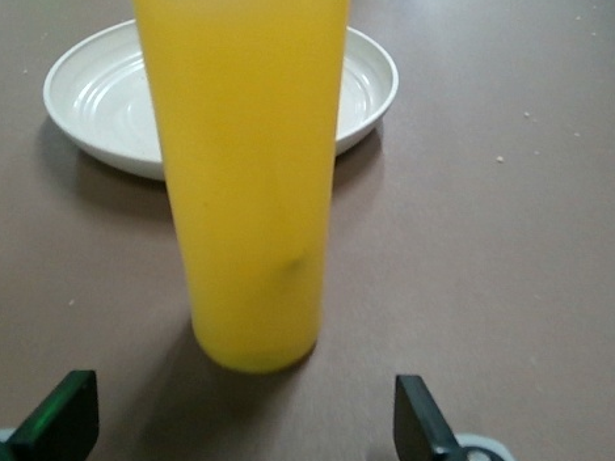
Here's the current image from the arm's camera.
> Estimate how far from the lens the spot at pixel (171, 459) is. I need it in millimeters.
Looks like 149 millimeters.
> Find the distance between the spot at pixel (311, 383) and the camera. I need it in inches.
Roughly 6.7 inches from the viewpoint.
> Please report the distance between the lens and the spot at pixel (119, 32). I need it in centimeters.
About 32.0 centimeters.
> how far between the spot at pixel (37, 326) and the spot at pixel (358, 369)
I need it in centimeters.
I'd say 11.5 centimeters.
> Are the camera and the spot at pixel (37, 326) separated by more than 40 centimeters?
No
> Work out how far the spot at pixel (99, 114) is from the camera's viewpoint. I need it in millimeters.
Roughly 273 millimeters from the viewpoint.
